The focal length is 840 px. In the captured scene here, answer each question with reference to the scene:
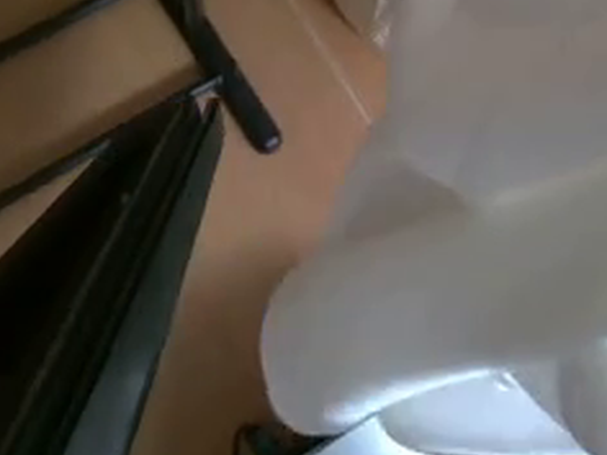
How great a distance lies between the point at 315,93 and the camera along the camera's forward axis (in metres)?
1.213

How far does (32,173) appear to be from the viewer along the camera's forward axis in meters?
1.164

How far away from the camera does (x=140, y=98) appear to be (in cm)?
117.8

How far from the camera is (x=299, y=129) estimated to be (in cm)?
120.9

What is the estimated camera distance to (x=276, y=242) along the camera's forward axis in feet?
3.934

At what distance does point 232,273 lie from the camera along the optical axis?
3.911 feet

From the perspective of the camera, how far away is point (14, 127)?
1165mm

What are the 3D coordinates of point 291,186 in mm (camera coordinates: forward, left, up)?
(1204, 10, 60)

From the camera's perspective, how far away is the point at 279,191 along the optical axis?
1203 millimetres

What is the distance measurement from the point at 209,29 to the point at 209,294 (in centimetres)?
35.9

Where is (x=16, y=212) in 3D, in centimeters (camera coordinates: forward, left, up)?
(116.2, 35.8, 2.4)

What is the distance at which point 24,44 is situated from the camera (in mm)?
1154

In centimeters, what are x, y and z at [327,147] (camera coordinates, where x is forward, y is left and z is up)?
(121.1, -4.0, 11.6)
